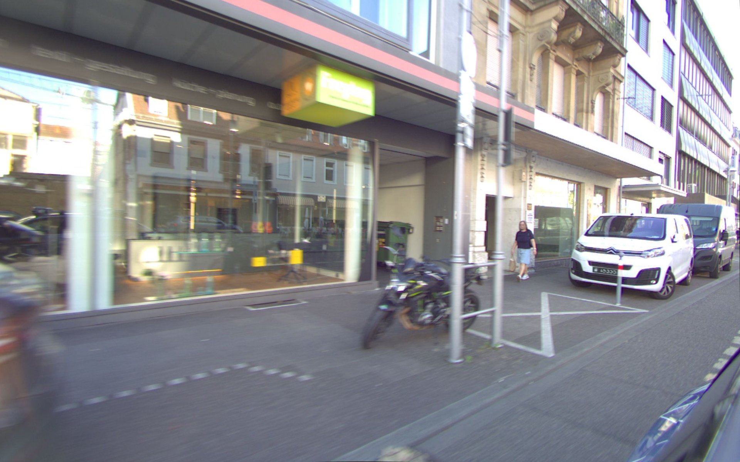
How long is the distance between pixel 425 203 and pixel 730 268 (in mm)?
13287

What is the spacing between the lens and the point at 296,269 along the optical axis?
850cm

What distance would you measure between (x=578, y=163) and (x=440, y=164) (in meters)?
7.65

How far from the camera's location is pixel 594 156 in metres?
12.8

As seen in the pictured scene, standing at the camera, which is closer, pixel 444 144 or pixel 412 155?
pixel 444 144

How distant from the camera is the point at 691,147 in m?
26.1

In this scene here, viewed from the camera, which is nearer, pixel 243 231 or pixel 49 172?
pixel 243 231

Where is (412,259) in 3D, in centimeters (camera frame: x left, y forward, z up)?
(-54, 434, -36)

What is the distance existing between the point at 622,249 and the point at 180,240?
951 centimetres

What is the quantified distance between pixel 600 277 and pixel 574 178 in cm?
712

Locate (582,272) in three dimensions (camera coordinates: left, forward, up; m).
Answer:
(-5.09, 8.94, -1.04)

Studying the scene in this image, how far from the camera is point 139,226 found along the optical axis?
10104 millimetres

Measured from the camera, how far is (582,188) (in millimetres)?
14973

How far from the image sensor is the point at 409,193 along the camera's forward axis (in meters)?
11.1

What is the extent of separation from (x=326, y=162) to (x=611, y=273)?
801 cm

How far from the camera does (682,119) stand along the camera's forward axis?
25078 millimetres

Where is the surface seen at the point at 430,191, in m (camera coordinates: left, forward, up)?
(-1.69, 9.93, 0.86)

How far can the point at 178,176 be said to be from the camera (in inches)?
400

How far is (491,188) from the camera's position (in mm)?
11115

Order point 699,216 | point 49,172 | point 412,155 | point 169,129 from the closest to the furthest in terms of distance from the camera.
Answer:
point 169,129 < point 412,155 < point 699,216 < point 49,172

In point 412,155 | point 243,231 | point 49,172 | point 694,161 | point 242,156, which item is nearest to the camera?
point 243,231

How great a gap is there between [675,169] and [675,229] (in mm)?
20681

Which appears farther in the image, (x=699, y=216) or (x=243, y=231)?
(x=699, y=216)
